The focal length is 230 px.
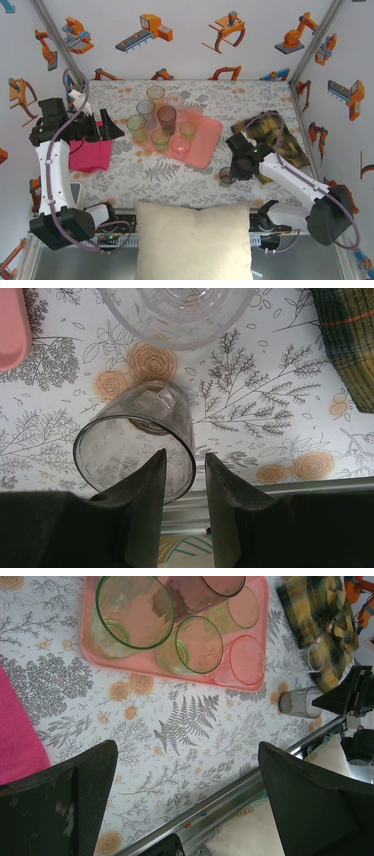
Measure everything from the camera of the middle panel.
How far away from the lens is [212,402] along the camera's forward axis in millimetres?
195

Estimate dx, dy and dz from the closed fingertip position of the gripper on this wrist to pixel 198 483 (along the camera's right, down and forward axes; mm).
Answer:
(13, 42, 102)

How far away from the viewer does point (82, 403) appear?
20.5 cm

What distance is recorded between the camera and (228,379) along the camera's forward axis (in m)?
0.18

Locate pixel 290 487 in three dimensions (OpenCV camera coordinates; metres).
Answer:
(0.109, 0.065, 0.243)

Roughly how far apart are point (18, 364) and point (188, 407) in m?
0.13

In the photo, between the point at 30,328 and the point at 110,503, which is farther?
the point at 30,328

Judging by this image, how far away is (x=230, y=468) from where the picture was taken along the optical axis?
236mm

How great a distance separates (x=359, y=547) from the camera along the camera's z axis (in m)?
0.03

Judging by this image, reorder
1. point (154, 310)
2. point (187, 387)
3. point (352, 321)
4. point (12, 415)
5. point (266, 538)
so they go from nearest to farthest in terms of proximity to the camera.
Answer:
point (266, 538) < point (352, 321) < point (154, 310) < point (187, 387) < point (12, 415)

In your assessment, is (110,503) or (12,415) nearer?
(110,503)

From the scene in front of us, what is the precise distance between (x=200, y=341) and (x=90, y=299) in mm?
106

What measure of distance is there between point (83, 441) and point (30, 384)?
0.11 m

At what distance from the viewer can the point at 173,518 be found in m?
0.29

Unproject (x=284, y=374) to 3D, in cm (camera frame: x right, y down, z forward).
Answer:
(7.5, -4.1, 17.7)

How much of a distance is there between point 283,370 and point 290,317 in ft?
0.12

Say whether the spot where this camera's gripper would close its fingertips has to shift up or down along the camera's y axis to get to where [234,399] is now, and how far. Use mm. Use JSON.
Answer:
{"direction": "up", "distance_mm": 42}

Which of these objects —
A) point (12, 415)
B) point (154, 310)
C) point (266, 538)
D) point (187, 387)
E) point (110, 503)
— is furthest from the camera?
point (12, 415)

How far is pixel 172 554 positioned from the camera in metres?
0.21

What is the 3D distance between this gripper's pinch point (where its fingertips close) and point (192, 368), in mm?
72

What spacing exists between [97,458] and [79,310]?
4.14 inches

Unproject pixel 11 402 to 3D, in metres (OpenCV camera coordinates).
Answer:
(-0.163, -0.023, 0.210)

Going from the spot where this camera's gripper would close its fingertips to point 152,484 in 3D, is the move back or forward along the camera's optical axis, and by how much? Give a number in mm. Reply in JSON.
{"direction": "back", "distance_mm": 56}

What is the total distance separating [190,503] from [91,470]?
0.15 metres

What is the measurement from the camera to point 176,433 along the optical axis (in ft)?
0.39

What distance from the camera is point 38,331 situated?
17.2cm

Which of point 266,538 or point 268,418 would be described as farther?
point 268,418
